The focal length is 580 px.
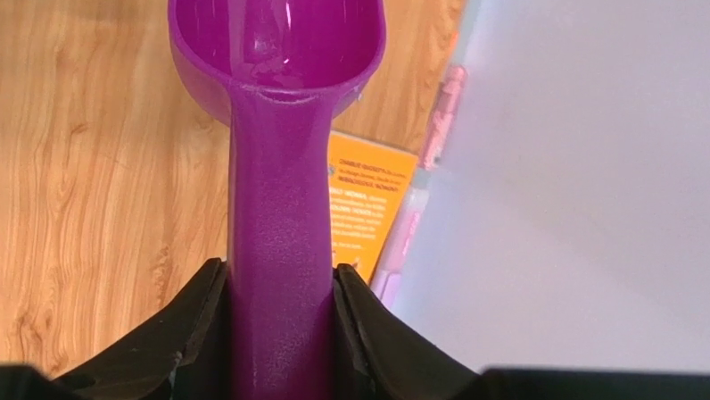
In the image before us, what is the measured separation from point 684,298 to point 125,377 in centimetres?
35.4

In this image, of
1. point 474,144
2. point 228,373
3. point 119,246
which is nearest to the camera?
point 228,373

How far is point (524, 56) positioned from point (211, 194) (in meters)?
0.244

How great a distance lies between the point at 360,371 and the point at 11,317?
318 millimetres

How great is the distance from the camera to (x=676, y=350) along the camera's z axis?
35.3cm

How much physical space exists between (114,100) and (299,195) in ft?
0.746

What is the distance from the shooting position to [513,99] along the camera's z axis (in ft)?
1.439

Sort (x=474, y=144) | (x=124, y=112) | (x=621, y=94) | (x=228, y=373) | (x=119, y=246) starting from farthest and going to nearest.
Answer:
(x=474, y=144)
(x=621, y=94)
(x=119, y=246)
(x=124, y=112)
(x=228, y=373)

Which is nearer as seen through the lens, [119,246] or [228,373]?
[228,373]

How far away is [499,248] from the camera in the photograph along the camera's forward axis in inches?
17.54

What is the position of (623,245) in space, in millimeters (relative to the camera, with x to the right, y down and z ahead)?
(164, 29, 378)

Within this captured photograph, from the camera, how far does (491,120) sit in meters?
0.454

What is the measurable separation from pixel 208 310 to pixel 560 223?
0.345 m

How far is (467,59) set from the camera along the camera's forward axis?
465 millimetres

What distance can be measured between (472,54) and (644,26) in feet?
0.412

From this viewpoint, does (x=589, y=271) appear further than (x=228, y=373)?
Yes

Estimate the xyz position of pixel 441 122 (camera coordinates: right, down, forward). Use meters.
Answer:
(0.066, -0.061, 0.469)

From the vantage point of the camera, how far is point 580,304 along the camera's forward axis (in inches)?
15.66

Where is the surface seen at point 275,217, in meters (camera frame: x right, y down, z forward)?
(-0.018, 0.004, 0.125)

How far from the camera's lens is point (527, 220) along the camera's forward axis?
0.428 meters

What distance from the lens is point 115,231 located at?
1.115 feet

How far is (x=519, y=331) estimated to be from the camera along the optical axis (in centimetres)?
43.1

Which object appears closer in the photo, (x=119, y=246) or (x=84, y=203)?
(x=84, y=203)
